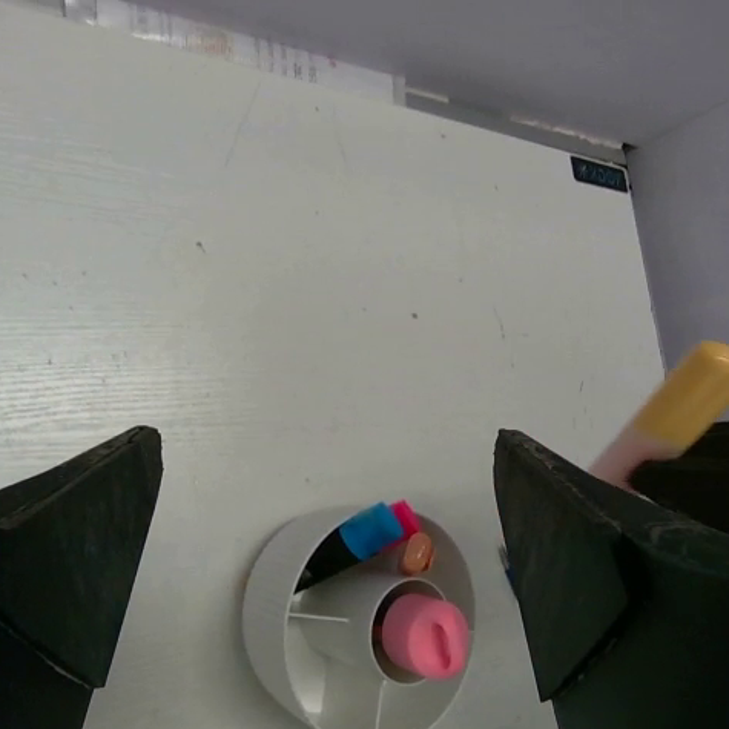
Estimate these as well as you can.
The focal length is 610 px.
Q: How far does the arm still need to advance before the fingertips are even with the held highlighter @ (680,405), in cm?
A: 4.7 centimeters
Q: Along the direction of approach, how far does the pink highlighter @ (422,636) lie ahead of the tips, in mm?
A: 16 millimeters
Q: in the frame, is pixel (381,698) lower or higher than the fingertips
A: lower
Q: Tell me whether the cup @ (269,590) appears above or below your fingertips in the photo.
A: below
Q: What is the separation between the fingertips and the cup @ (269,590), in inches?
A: 10.4 inches
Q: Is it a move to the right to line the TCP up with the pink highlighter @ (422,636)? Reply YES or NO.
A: YES
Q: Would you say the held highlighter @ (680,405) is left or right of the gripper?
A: right
